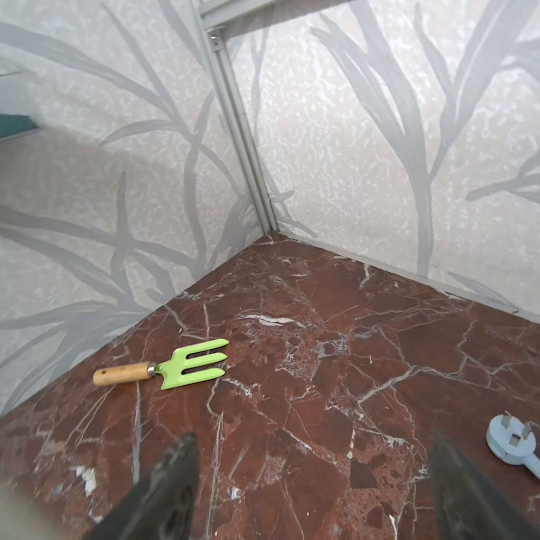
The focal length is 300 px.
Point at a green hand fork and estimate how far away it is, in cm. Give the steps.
Position in the image: (133, 372)
Edge pixels: (98, 386), (226, 356)
Apparent size = sqrt((226 - 98)^2 + (386 - 356)^2) = 131 px
True size: about 18.5 cm
Distance from the camera = focal length * true size / apparent size = 300 * 18.5 / 131 = 42.4 cm
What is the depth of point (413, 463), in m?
0.292
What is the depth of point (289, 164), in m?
0.605
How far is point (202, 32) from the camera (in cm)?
52.7
